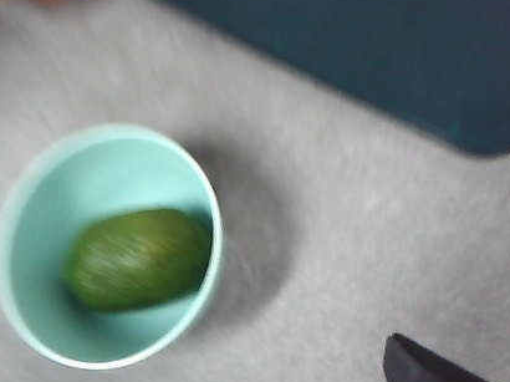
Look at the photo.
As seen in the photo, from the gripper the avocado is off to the left.
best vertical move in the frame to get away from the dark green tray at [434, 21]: down
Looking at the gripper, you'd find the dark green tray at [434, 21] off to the right in this shot.
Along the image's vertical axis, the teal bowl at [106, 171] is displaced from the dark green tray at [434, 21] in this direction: down.
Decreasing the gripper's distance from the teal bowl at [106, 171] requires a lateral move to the left.
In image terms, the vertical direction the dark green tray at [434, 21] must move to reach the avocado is down.
